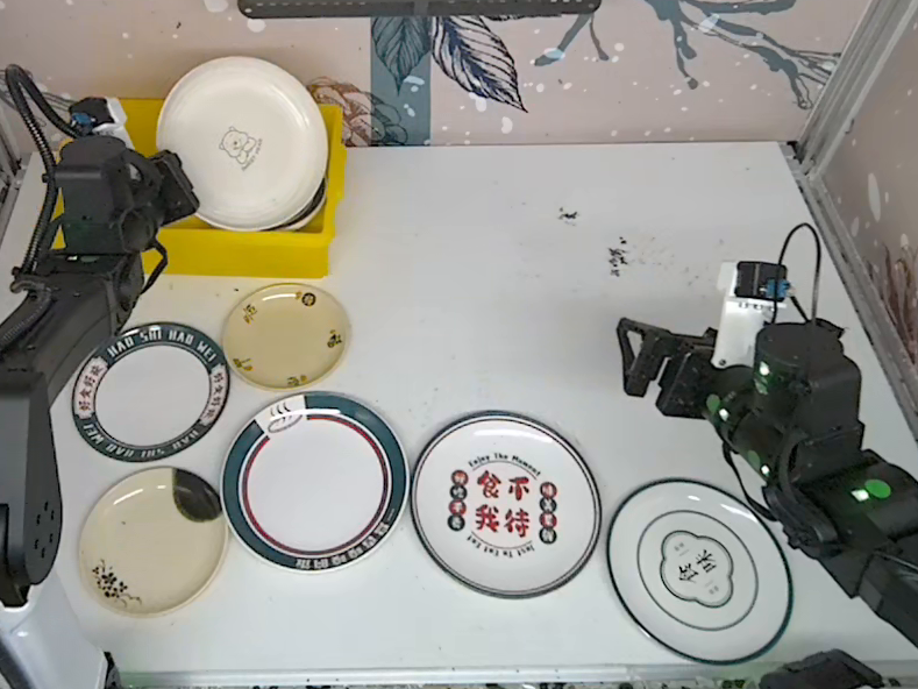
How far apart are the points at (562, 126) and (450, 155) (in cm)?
17.0
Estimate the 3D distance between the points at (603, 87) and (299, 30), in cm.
44.4
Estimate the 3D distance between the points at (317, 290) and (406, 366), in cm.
15.5
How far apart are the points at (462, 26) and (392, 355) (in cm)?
46.0
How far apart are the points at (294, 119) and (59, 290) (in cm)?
42.9
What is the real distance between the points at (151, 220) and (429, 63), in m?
0.523
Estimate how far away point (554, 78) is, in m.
1.219
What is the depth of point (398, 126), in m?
1.269
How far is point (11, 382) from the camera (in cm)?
50.9
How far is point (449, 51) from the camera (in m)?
1.179
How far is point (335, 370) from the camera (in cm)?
100.5
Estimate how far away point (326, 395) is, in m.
0.982
